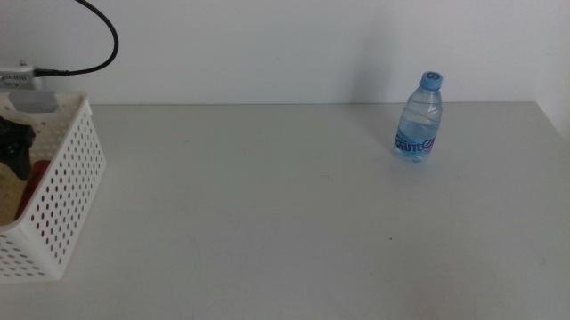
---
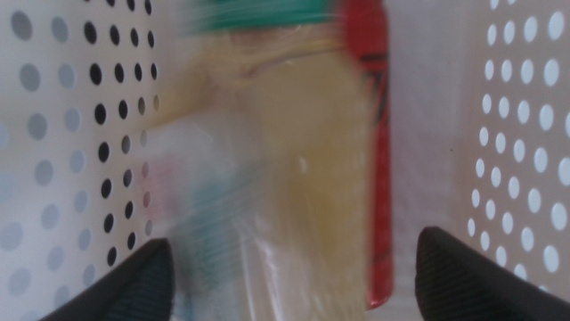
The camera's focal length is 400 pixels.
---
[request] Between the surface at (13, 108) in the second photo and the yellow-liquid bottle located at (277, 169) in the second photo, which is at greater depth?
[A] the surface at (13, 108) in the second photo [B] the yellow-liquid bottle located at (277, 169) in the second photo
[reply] B
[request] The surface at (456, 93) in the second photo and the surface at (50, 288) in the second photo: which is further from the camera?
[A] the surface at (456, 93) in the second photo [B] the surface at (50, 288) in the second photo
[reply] A
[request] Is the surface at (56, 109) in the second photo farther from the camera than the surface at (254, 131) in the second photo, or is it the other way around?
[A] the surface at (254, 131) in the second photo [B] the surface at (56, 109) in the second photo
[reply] A
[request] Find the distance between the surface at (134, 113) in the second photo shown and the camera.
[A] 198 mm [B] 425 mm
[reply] A
